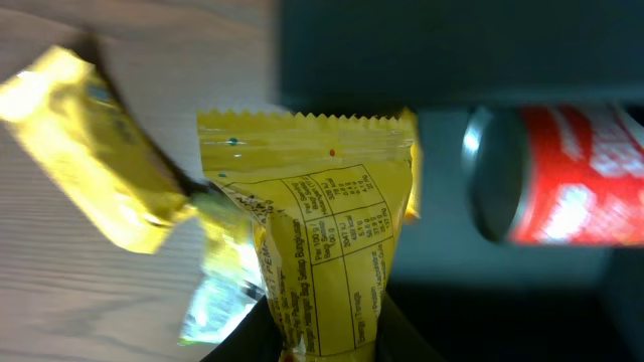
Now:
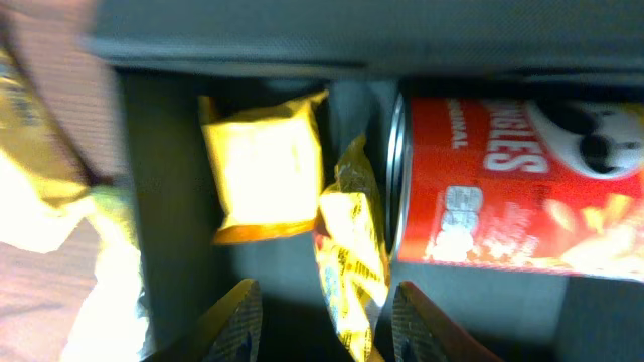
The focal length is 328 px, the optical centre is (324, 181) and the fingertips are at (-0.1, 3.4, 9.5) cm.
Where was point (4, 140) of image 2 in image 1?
[109, 160]
